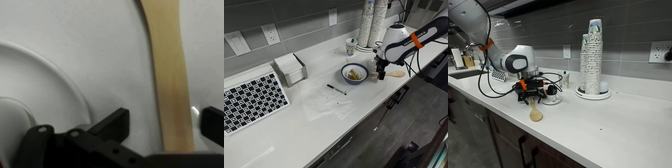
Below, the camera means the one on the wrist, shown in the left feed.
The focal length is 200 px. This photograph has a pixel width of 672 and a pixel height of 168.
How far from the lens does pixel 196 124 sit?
0.145 m

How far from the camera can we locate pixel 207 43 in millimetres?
126

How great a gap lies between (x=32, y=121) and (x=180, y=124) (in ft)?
0.340

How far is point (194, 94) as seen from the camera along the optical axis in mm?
139

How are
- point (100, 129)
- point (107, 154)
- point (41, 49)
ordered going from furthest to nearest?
1. point (41, 49)
2. point (100, 129)
3. point (107, 154)

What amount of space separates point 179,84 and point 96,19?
0.068m

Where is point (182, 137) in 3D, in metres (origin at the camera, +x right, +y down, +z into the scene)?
(0.050, 0.038, 0.143)

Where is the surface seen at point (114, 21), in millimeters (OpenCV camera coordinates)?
(2, -38, 125)

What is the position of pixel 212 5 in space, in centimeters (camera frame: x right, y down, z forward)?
(6.0, -4.7, 11.8)

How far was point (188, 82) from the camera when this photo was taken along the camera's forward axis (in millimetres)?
136

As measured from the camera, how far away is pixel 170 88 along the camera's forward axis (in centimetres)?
13.4

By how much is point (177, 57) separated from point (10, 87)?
0.114 metres

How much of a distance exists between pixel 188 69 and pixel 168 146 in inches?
2.25

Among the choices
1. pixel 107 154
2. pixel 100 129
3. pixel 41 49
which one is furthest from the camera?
pixel 41 49

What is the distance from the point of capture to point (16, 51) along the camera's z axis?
5.23 inches

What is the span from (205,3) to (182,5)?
0.045 feet

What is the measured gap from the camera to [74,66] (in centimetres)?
13.8

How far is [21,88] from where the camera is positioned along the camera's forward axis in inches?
5.66

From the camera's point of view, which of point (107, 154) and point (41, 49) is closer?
point (107, 154)

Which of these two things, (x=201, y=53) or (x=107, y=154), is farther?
(x=201, y=53)

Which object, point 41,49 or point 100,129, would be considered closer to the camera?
point 100,129

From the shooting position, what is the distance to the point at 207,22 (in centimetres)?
12.2

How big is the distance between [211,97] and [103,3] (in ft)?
0.315
